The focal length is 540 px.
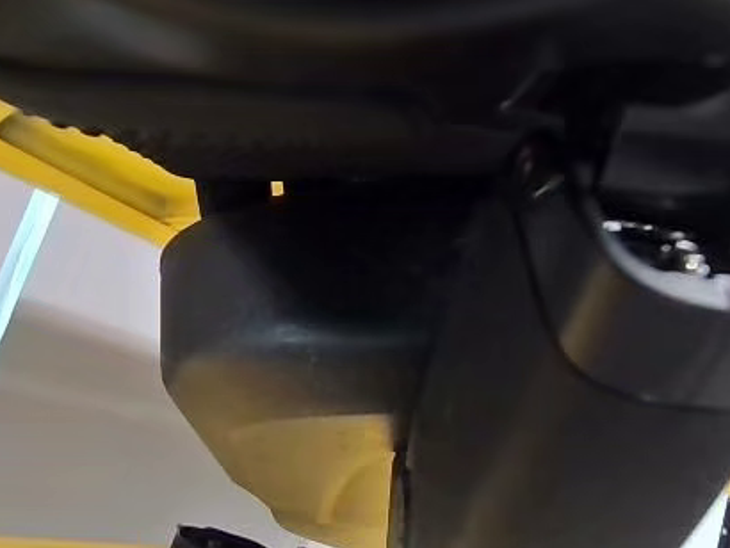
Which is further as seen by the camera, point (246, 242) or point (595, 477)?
point (246, 242)

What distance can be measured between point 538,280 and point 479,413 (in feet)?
0.074

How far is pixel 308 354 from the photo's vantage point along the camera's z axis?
0.289 ft

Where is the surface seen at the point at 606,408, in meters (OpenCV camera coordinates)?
(0.028, 0.016, 0.063)

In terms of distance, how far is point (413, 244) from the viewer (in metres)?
0.094

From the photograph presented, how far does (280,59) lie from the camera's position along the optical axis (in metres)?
0.055

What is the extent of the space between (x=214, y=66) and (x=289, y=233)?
0.044 metres

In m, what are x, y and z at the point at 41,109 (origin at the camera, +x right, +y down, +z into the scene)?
(-0.037, -0.019, 0.063)

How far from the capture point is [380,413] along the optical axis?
0.307ft

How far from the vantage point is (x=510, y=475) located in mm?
73

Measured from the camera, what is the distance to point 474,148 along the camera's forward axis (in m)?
0.063

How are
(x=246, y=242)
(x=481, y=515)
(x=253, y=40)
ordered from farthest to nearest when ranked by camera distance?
(x=246, y=242) → (x=481, y=515) → (x=253, y=40)

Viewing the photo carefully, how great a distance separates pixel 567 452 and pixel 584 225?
2.9cm

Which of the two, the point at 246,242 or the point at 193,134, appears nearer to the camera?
the point at 193,134

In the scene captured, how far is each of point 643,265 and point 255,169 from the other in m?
0.050

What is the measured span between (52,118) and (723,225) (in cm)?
7.9

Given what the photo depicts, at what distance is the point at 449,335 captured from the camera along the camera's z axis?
0.079m

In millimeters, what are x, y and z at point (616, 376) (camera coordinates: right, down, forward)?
(28, 11, 61)

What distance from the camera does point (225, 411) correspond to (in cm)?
9.8

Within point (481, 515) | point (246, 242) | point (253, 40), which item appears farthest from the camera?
point (246, 242)

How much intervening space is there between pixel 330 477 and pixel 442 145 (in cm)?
7.4

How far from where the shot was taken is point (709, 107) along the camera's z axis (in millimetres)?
56
